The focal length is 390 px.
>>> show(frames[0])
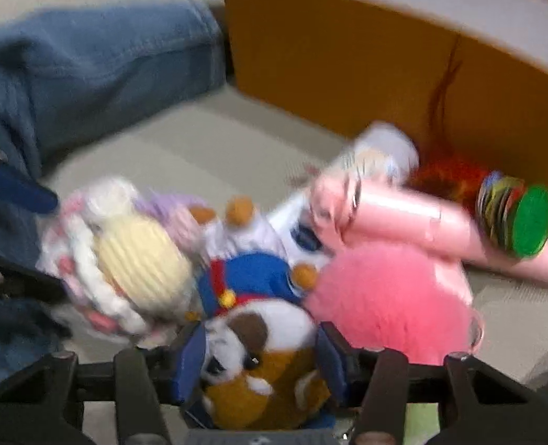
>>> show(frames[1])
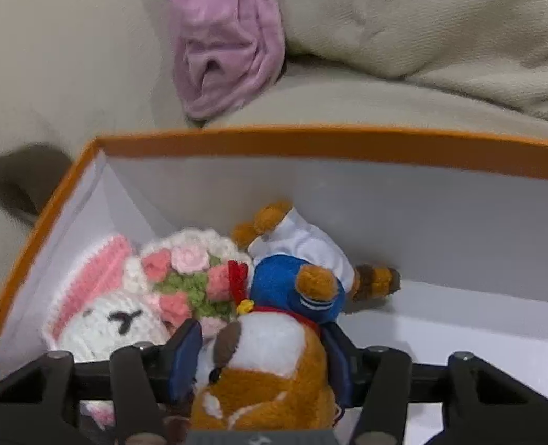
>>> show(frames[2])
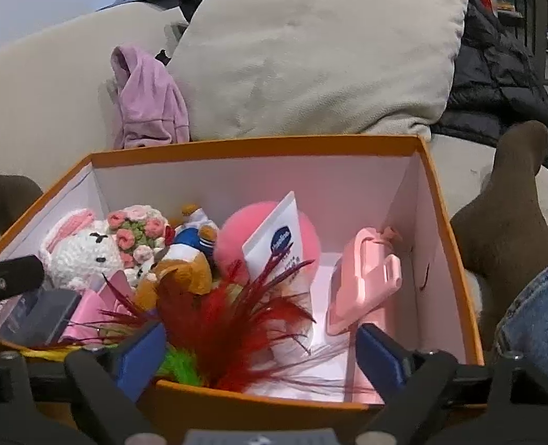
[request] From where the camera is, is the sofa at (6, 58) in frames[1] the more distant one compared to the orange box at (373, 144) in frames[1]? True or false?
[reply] true
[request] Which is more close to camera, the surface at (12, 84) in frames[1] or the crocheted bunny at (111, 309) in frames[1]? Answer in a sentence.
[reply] In the comparison between the surface at (12, 84) in frames[1] and the crocheted bunny at (111, 309) in frames[1], the closer to the camera is the crocheted bunny at (111, 309) in frames[1].
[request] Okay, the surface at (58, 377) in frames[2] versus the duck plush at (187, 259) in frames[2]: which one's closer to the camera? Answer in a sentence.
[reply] In the depth comparison of the surface at (58, 377) in frames[2] and the duck plush at (187, 259) in frames[2], the closer one is the surface at (58, 377) in frames[2].
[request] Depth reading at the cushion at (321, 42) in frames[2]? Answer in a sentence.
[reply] Measured from the camera, the cushion at (321, 42) in frames[2] is 19.1 inches away.
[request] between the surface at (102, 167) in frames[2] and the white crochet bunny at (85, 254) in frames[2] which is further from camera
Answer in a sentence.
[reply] Between the white crochet bunny at (85, 254) in frames[2] and the surface at (102, 167) in frames[2], the one that lies farther from the camera is the surface at (102, 167) in frames[2].
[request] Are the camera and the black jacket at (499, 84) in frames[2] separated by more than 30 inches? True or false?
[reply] false
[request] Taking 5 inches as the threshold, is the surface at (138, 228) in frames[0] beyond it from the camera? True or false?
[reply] true
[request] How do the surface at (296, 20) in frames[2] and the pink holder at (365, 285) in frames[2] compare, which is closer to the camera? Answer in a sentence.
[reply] When the surface at (296, 20) in frames[2] and the pink holder at (365, 285) in frames[2] are compared by distance to the camera, the closer is the pink holder at (365, 285) in frames[2].
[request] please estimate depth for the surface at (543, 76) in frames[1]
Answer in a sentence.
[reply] The range from the camera to the surface at (543, 76) in frames[1] is 8.4 inches.
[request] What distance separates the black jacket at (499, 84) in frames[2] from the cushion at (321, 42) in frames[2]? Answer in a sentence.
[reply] Going straight from the black jacket at (499, 84) in frames[2] to the cushion at (321, 42) in frames[2] covers 11.4 inches.
